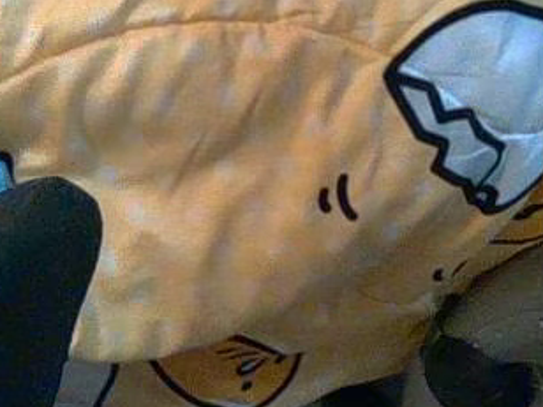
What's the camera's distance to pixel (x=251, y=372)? 61.3cm.
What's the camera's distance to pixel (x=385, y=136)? 35.6cm.
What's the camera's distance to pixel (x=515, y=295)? 48.7cm.
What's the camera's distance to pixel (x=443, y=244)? 42.8cm.
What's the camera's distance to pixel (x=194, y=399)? 61.1cm.
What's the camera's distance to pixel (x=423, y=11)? 34.3cm.
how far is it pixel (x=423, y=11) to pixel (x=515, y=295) 22.8cm.
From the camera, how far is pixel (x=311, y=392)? 64.5cm.
